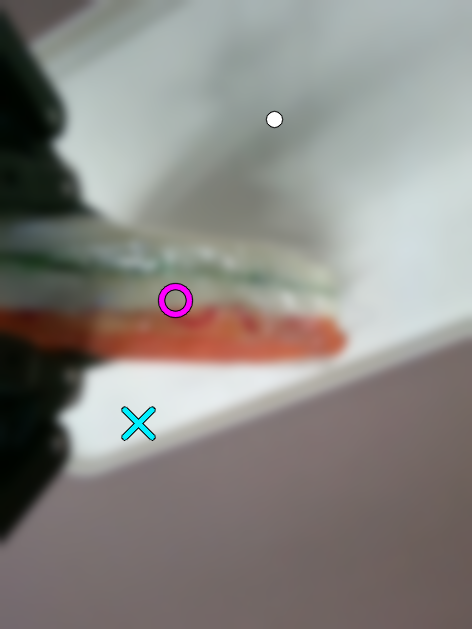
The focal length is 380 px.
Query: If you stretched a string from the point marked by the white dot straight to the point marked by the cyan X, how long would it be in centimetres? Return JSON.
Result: {"result_cm": 22.7}
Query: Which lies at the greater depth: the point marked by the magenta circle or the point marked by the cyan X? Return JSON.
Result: {"result": "point marked by the cyan X"}
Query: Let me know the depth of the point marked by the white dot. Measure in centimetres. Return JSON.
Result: {"result_cm": 23.1}
